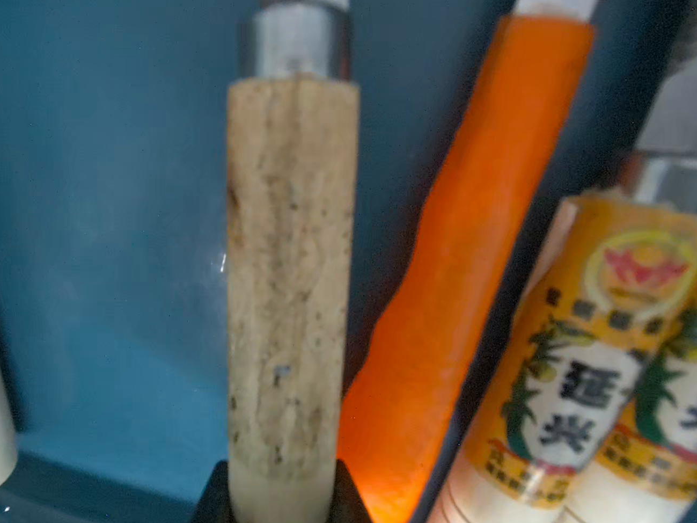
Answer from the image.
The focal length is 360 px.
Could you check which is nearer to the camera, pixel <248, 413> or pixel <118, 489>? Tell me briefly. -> The nearer one is pixel <248, 413>.
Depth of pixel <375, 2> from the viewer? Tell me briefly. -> It's roughly 7.2 cm from the lens.
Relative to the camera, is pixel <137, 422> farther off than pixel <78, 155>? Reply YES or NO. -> YES
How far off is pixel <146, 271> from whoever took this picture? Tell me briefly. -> Pixel <146, 271> sits about 8.9 cm away.
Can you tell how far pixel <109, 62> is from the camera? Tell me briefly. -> It's roughly 7.2 cm from the lens.
